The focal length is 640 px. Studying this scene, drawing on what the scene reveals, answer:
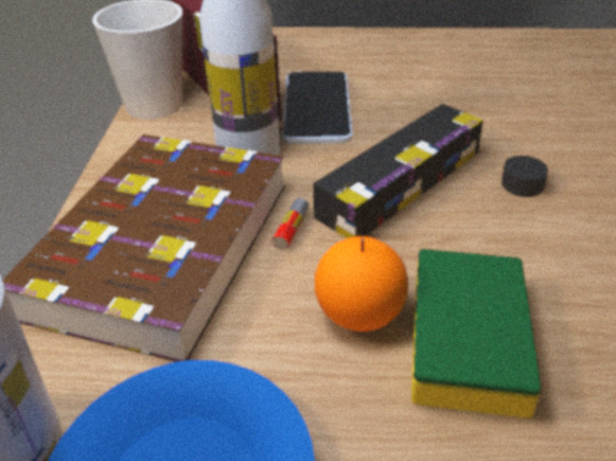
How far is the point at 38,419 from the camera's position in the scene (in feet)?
1.161

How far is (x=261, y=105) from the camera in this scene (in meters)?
0.553

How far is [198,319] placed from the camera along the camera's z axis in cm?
43.6

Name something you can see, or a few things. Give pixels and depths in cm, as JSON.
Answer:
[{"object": "sponge", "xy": [473, 334], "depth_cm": 40.1}, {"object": "phone", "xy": [316, 108], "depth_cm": 65.5}, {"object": "book", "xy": [149, 247], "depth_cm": 46.4}, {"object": "cap", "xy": [524, 176], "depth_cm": 54.0}]

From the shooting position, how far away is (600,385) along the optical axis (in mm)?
406

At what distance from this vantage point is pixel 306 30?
82.7cm

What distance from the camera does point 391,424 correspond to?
1.280ft

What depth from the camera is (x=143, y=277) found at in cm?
44.1

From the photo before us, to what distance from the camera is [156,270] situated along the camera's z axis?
17.56 inches
